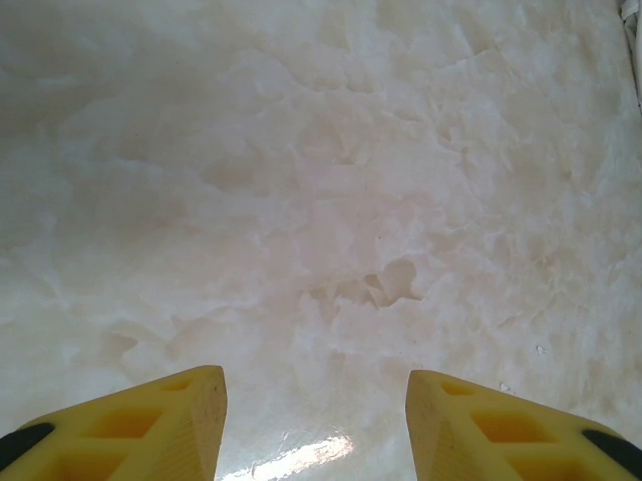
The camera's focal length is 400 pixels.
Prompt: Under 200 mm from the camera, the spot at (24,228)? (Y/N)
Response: Y

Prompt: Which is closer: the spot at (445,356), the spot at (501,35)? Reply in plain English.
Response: Between the spot at (445,356) and the spot at (501,35), the one closer to the camera is the spot at (445,356).

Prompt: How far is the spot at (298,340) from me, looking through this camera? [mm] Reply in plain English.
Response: The distance from the camera to the spot at (298,340) is 202 mm.

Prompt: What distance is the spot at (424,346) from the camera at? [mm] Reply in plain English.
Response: The camera is separated from the spot at (424,346) by 246 mm.

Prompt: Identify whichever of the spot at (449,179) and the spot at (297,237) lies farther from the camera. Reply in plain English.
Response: Comparing the spot at (297,237) and the spot at (449,179), the more distant object is the spot at (449,179).

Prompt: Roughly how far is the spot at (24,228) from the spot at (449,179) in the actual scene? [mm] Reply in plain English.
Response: Going straight from the spot at (24,228) to the spot at (449,179) covers 236 mm.

